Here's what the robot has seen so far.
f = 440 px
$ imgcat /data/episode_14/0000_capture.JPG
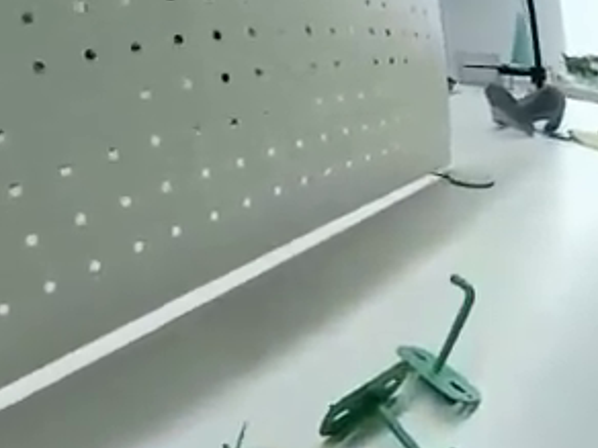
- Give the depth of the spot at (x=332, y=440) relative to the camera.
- 0.149 metres
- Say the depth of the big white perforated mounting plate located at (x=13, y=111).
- 0.157 metres
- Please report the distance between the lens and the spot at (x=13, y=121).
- 0.158 metres
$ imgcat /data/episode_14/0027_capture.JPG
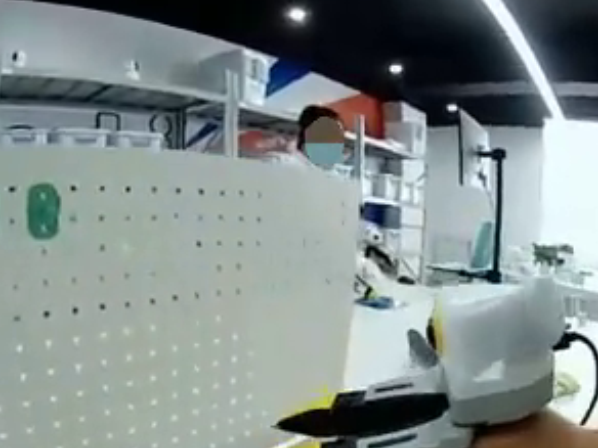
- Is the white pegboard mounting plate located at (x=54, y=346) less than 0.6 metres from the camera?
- Yes
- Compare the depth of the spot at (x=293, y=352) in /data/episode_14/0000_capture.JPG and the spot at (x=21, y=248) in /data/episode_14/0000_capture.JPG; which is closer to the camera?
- The spot at (x=21, y=248) in /data/episode_14/0000_capture.JPG
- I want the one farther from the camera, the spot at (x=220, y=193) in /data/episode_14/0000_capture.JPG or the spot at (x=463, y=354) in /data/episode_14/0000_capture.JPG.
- The spot at (x=220, y=193) in /data/episode_14/0000_capture.JPG
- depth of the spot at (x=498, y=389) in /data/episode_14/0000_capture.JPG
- 0.166 metres
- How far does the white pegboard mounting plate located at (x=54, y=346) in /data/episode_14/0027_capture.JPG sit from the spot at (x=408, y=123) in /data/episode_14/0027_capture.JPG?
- 5.189 metres
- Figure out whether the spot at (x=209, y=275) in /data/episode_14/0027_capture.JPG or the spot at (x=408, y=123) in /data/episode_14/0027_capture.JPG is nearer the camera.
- The spot at (x=209, y=275) in /data/episode_14/0027_capture.JPG
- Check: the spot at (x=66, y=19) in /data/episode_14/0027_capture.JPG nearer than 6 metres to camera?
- Yes
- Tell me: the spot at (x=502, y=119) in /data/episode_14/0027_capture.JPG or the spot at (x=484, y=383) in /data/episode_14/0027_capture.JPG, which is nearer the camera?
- The spot at (x=484, y=383) in /data/episode_14/0027_capture.JPG
